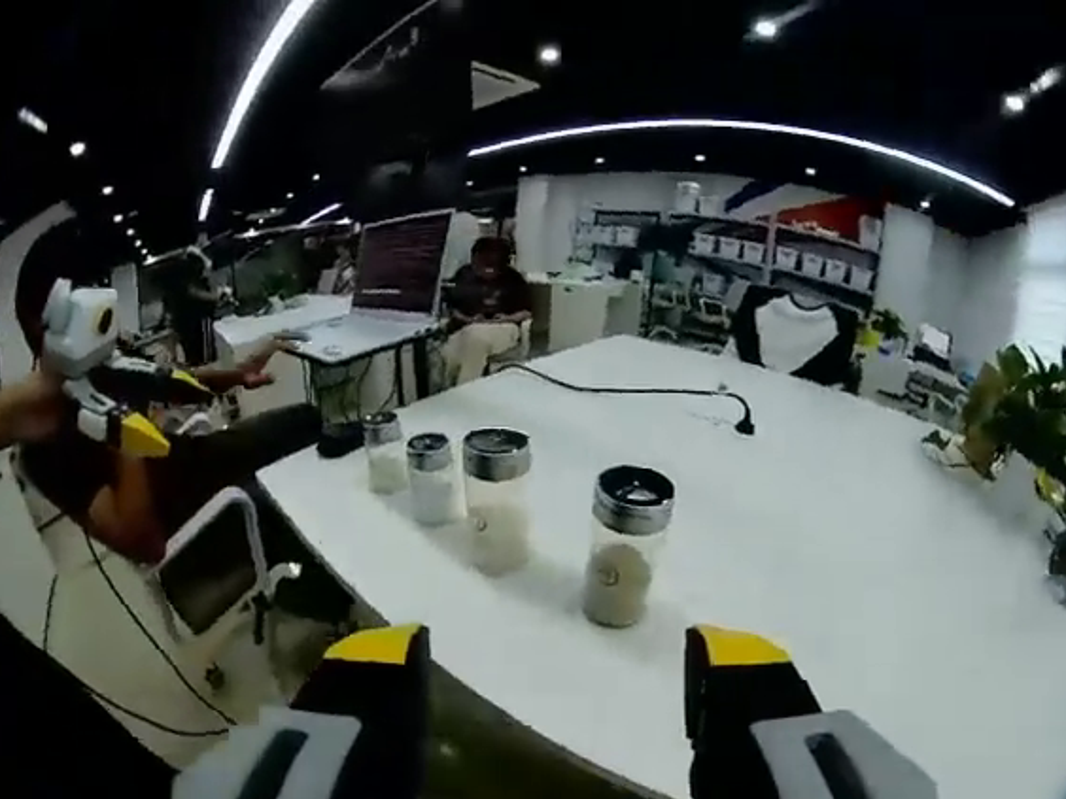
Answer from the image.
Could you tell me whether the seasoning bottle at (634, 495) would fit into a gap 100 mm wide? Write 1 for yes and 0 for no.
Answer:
1
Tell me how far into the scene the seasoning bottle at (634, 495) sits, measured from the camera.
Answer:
approx. 250 mm
